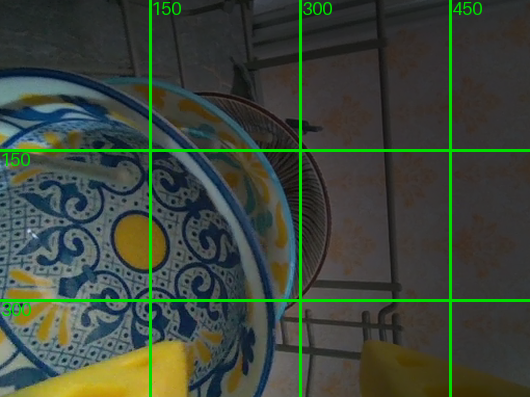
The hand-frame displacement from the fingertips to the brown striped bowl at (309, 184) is 2 cm to the right, 0 cm up and 10 cm forward.
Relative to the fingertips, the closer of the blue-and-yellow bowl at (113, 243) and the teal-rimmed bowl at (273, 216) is the teal-rimmed bowl.
